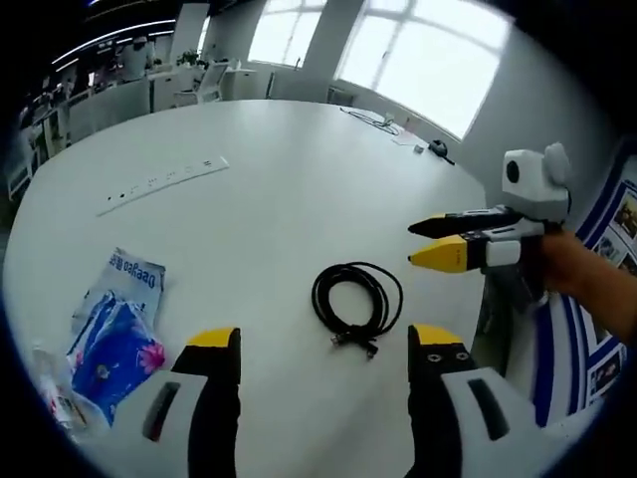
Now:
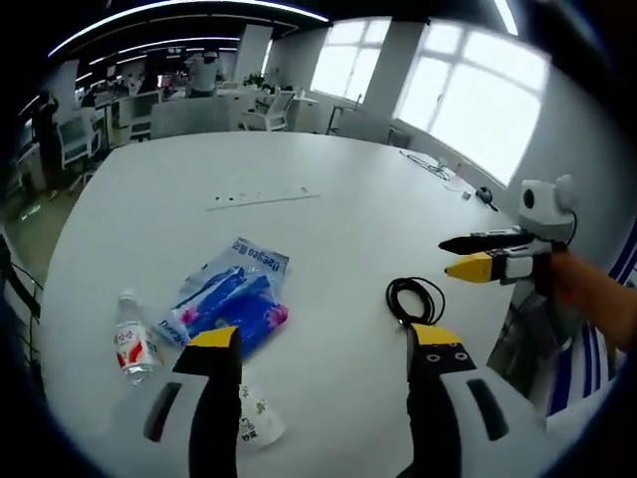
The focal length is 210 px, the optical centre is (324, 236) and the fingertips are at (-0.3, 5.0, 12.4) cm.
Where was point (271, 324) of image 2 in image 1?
[146, 369]
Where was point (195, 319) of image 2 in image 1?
[76, 369]
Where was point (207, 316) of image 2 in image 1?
[85, 364]
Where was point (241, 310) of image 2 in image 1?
[114, 352]
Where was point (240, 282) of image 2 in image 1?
[110, 313]
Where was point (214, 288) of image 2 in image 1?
[93, 324]
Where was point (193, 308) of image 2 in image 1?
[81, 352]
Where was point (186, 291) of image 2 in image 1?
[75, 329]
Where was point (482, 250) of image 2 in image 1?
[456, 233]
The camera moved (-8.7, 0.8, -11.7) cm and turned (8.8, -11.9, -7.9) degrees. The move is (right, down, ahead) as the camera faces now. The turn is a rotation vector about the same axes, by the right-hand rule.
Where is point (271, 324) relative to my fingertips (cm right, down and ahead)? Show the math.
Same point in image 1: (146, 369)
Lens distortion: too large to triangulate
Depth by eye ≈ 23.9 cm
Right of the camera ≈ -6.6 cm
Down from the camera ≈ 10.8 cm
Offset = (right, down, depth) - fingertips = (-6.6, 10.8, 23.9) - (-0.3, 5.0, 12.4) = (-6.3, 5.8, 11.5) cm
Between the fingers? no
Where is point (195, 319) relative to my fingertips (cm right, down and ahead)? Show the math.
Same point in image 1: (76, 369)
Lens distortion: too large to triangulate
Depth by eye ≈ 19.3 cm
Right of the camera ≈ -14.7 cm
Down from the camera ≈ 9.4 cm
Offset = (right, down, depth) - fingertips = (-14.7, 9.4, 19.3) - (-0.3, 5.0, 12.4) = (-14.4, 4.4, 6.9) cm
Between the fingers? no
